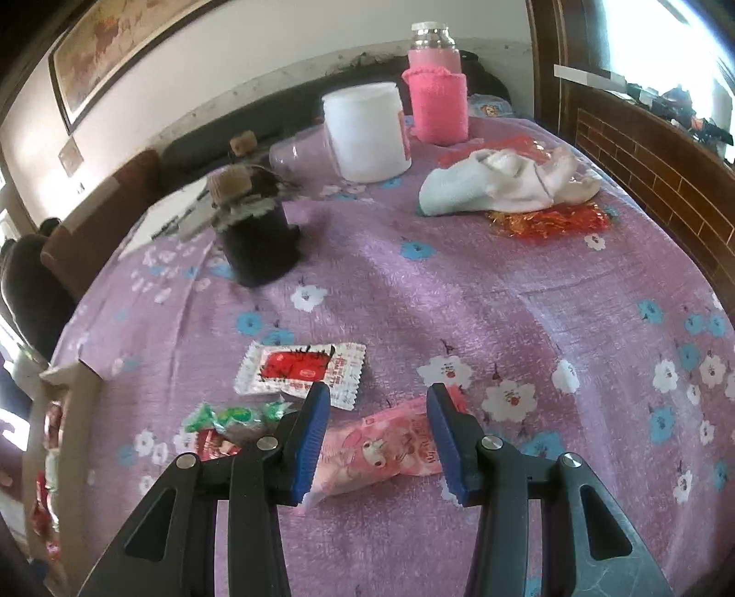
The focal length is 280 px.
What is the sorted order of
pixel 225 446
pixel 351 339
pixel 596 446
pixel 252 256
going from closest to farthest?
pixel 596 446
pixel 225 446
pixel 351 339
pixel 252 256

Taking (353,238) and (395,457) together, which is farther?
(353,238)

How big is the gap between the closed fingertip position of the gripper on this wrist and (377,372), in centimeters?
2.1

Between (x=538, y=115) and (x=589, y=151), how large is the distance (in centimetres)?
48.9

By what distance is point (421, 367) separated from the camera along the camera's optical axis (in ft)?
0.479

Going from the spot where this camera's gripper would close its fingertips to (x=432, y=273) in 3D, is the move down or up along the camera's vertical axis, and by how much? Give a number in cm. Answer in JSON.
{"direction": "up", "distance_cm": 6.1}

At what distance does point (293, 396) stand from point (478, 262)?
136mm

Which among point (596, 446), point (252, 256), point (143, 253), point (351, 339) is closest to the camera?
point (596, 446)

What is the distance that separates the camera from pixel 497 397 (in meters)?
0.127

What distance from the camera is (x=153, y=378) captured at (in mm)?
176

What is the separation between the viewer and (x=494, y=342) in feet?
0.450

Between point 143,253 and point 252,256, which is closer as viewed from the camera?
point 252,256

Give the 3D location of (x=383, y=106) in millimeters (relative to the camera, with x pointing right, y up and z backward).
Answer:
(8, 202, -218)

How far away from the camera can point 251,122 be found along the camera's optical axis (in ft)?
3.373

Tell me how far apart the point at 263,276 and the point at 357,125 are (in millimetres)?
172

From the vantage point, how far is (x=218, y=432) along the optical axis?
128mm

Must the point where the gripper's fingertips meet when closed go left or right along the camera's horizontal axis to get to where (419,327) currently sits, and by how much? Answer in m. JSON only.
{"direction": "right", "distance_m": 0.024}

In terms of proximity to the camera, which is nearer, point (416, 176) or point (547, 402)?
point (547, 402)

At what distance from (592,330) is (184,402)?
270 millimetres

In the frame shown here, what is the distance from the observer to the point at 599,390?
0.368ft

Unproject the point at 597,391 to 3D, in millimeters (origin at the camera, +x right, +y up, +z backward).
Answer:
(119, -40, -112)

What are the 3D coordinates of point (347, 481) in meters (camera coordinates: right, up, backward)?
(-0.011, -0.069, -0.105)

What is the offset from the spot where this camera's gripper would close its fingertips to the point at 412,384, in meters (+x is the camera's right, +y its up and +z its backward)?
(0.018, 0.002, -0.012)

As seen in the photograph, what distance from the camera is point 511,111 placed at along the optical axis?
2.307 ft

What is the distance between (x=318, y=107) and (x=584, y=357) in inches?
53.31

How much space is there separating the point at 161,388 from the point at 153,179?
1.727 meters

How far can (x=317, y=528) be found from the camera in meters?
0.104
